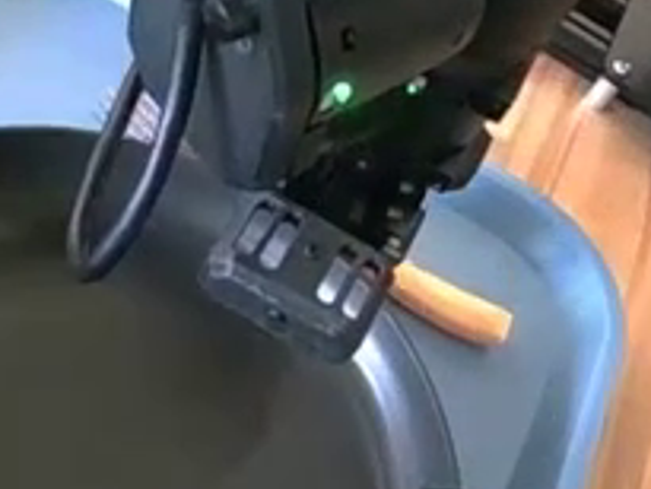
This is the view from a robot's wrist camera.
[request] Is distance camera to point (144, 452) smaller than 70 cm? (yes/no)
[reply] yes
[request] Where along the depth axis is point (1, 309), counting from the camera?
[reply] 36.2 cm
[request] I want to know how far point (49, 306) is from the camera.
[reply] 37.1 cm
